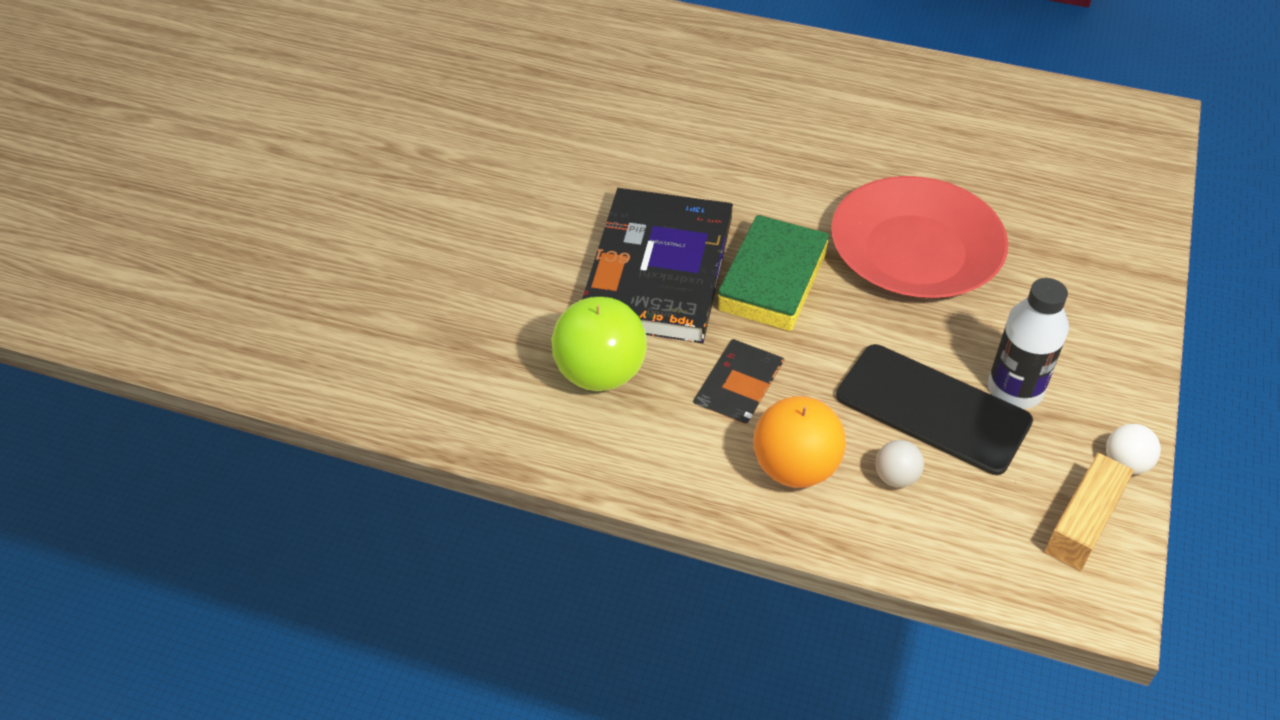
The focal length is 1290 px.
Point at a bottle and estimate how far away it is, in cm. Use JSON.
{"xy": [1030, 345], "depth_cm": 108.4}
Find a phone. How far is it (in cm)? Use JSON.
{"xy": [935, 408], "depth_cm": 113.4}
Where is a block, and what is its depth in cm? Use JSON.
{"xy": [1089, 511], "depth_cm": 103.1}
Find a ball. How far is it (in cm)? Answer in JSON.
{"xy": [899, 463], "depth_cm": 106.1}
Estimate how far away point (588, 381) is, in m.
1.119
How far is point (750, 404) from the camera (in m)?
1.146
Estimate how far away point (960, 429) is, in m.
1.119
